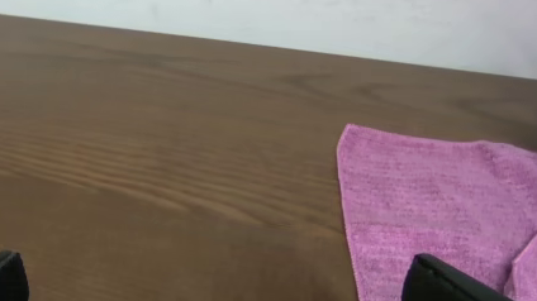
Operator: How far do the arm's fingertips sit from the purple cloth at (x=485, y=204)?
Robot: approx. 346 millimetres
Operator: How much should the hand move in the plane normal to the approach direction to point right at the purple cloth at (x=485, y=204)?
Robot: right: 234 millimetres; down: 139 millimetres
